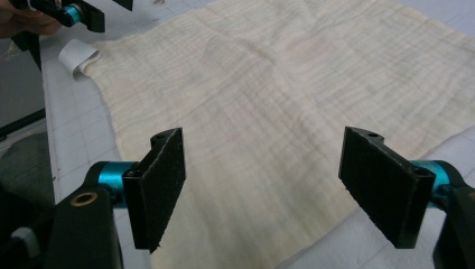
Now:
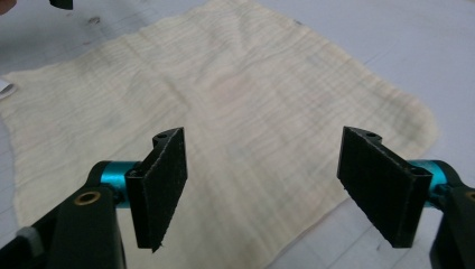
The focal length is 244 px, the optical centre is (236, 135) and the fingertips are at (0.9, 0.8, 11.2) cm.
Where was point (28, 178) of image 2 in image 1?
[125, 124]
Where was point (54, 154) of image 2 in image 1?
[144, 105]
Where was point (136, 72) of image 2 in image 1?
[210, 38]
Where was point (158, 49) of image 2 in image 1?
[227, 21]
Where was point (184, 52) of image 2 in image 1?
[253, 21]
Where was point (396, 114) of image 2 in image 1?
out of view
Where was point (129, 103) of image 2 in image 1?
[208, 64]
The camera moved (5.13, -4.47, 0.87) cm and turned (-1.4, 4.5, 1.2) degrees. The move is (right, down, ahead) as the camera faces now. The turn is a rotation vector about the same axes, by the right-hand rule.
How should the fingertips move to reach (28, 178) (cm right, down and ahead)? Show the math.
In image 1: (125, 124)
Lens distortion: small
Corrected for the turn = (125, 124) rotated by (1.4, -4.5, -1.2) degrees = (101, 120)
Shift in x = 101 - 28 = 73 px
Pixels from centre = 101 - 236 = -135 px
Depth = (focal length · move right - pixels from centre · move ahead) / shift = (244 · 5.13 - (-135) · 0.87) / 73 = (1251.72 - (-117.45)) / 73 = 1369.17 / 73 = 18.8 cm
Right of the camera ≈ -16.2 cm
Down from the camera ≈ 3.4 cm
From the fingertips = (right, down, depth) - fingertips = (-16.2, 3.4, 18.8) - (0.9, 0.8, 11.2) = (-17.1, 2.6, 7.6) cm
Is that point where the fingertips would close? no
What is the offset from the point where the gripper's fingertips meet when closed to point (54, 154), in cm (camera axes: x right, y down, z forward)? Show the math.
In image 1: (144, 105)
Lens distortion: small
Corrected for the turn = (144, 105) rotated by (1.4, -4.5, -1.2) degrees = (120, 100)
Shift in x = 120 - 54 = 66 px
Pixels from centre = 120 - 236 = -116 px
Depth = (focal length · move right - pixels from centre · move ahead) / shift = (244 · 5.13 - (-116) · 0.87) / 66 = (1251.72 - (-100.92)) / 66 = 1352.64 / 66 = 20.5 cm
Right of the camera ≈ -15.5 cm
Down from the camera ≈ 1.6 cm
From the fingertips = (right, down, depth) - fingertips = (-15.5, 1.6, 20.5) - (0.9, 0.8, 11.2) = (-16.4, 0.8, 9.3) cm
Is that point where the fingertips would close? no
